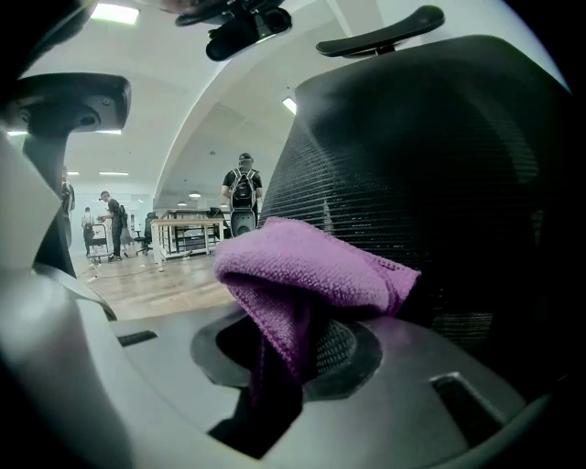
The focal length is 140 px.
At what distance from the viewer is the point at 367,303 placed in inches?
2.74

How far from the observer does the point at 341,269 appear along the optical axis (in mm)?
77

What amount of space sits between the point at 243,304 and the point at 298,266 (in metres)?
0.043

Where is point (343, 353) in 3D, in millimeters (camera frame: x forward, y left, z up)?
(56, -28, -63)

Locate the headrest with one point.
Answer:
(380,32)

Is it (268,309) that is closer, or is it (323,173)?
(268,309)

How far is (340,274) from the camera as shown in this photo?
75mm

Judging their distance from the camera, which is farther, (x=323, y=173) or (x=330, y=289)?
(x=323, y=173)

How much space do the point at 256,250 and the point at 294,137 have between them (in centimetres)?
13.9

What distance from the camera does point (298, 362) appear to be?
6.8 centimetres

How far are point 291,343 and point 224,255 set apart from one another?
68 millimetres

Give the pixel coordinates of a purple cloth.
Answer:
(302, 265)

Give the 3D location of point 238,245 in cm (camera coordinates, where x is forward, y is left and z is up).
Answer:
(8.6, 3.4, -0.9)

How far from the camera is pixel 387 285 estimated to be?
0.250 ft

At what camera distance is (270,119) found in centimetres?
310.4

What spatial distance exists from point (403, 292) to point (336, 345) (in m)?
0.059

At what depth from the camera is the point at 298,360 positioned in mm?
69

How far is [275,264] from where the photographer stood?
0.249ft
